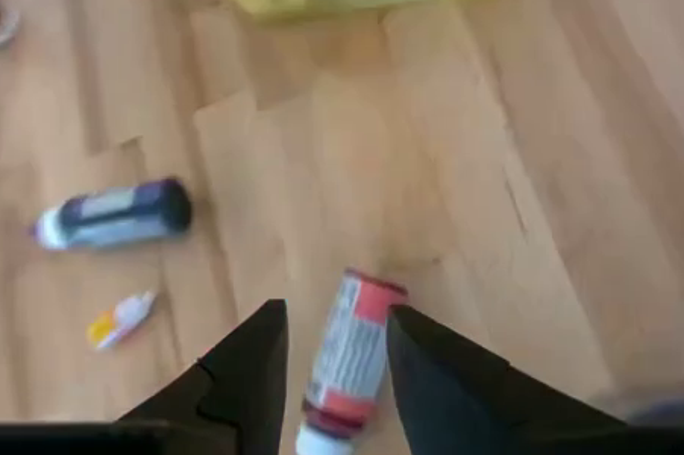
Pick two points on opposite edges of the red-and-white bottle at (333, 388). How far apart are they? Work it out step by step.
Actual span: about 3.4 cm
Opposite edges: (309, 381), (375, 402)
Span in the image = sqrt((375 - 309)^2 + (402 - 381)^2) = 69 px
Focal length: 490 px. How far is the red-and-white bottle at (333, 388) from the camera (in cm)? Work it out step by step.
Depth = focal length * actual span / span in the image = 490 * 3.4 / 69 = 24.1 cm
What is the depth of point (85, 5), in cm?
37.8
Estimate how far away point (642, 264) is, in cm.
23.4
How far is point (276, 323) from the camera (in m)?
0.094
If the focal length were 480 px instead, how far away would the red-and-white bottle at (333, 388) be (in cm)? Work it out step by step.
Depth = focal length * actual span / span in the image = 480 * 3.4 / 69 = 23.7 cm
